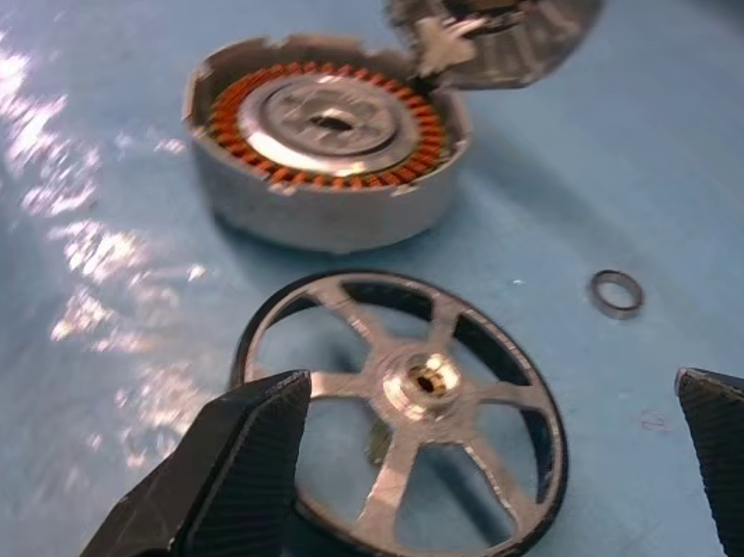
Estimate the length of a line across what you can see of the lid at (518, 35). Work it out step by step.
True span ≈ 6.5 cm
Endpoints: (403, 35), (584, 35)
Apparent span = 584 - 403 = 181 px
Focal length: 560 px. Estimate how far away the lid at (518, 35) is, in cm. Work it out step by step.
Distance from the camera = focal length · true span / apparent span = 560 · 6.5 / 181 = 20.1 cm
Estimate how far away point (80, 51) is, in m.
0.233
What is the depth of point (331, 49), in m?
0.211
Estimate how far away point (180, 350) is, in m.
0.160
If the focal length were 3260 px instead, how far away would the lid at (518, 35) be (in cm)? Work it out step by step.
Distance from the camera = focal length · true span / apparent span = 3260 · 6.5 / 181 = 117.1 cm
